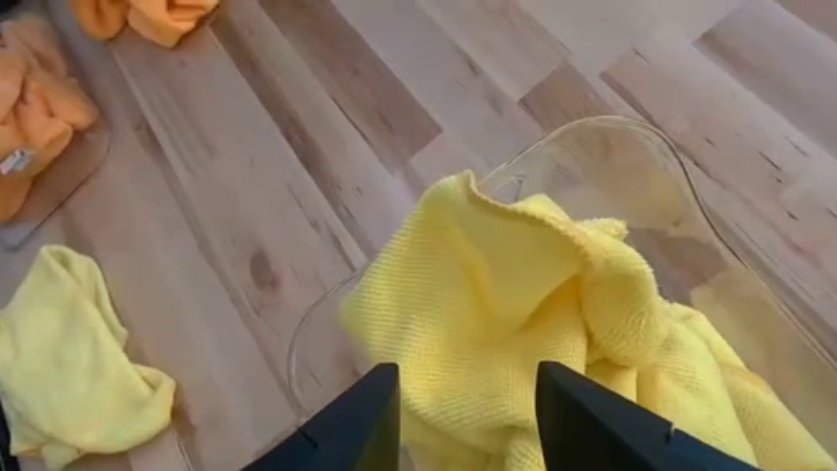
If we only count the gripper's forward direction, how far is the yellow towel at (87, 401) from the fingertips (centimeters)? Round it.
21
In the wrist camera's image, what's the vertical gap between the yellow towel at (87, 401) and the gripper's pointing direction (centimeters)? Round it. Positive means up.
-14
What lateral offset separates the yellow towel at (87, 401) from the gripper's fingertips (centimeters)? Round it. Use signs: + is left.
+24
